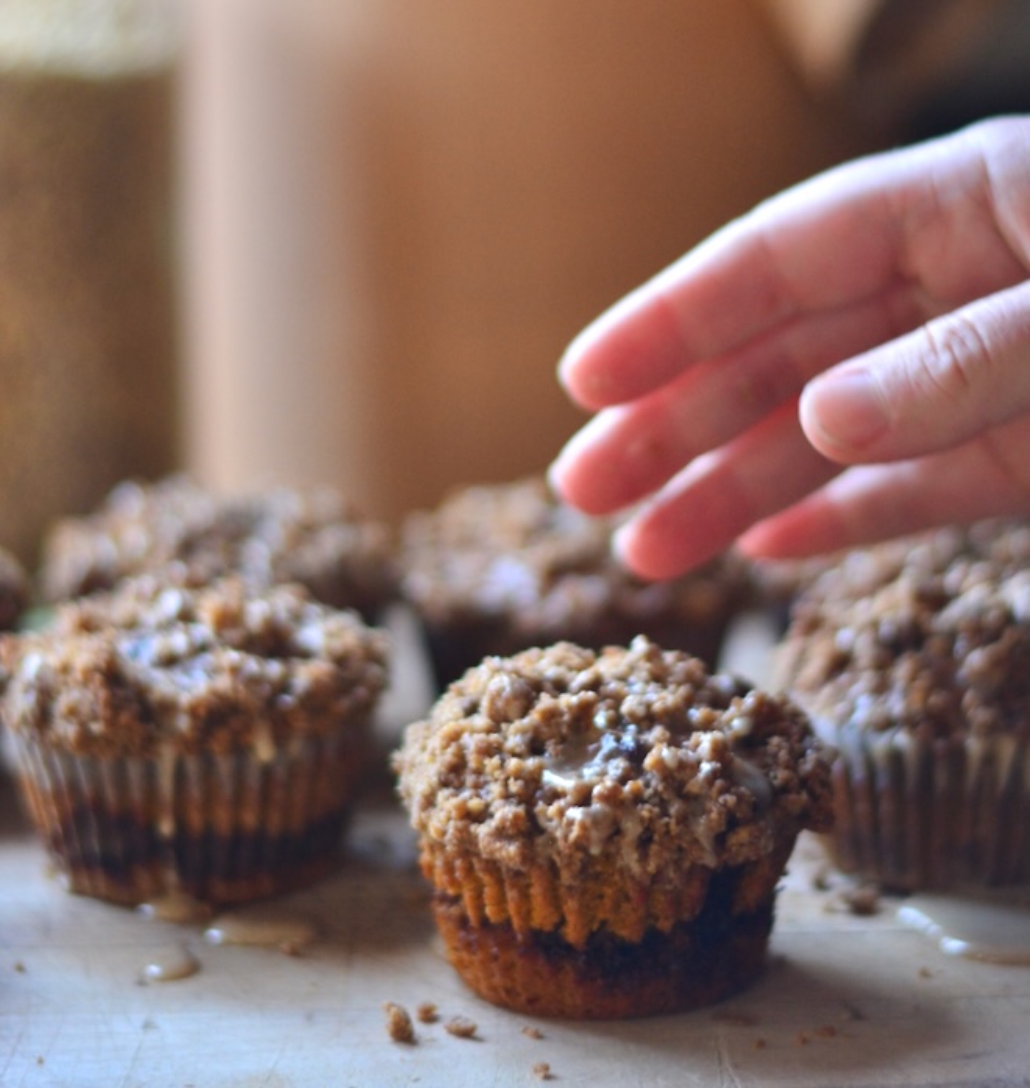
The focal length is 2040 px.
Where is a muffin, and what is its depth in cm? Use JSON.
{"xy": [607, 828], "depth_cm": 32.5}
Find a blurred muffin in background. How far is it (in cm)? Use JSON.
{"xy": [223, 544], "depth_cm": 46.4}
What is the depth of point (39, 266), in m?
0.538
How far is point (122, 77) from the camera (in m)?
0.545
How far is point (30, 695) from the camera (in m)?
0.374
